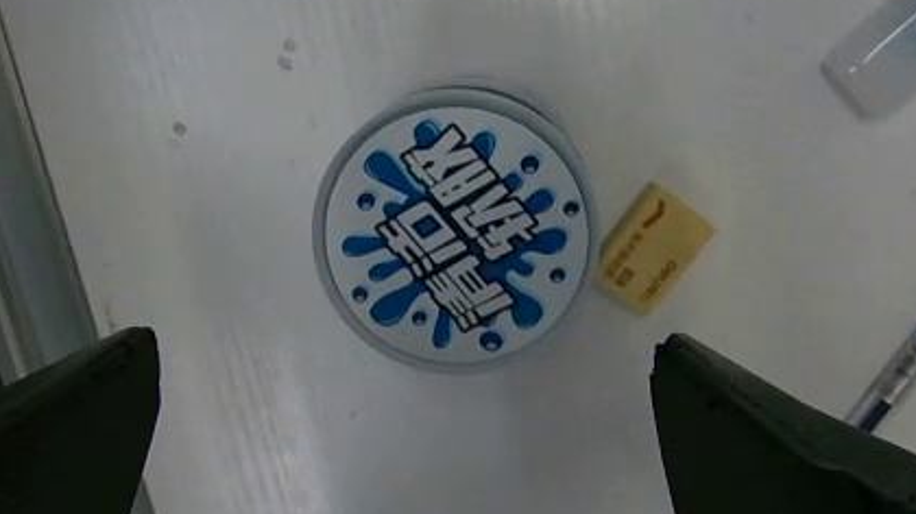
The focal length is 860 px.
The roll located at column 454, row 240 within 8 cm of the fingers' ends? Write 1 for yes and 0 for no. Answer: 1
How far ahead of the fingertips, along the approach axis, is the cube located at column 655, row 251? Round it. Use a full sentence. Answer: The fingertips would draw even with the cube located at column 655, row 251 after a forward move of 7 cm.
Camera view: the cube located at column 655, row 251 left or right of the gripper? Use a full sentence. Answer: From the hand's current position, the cube located at column 655, row 251 is to the right.
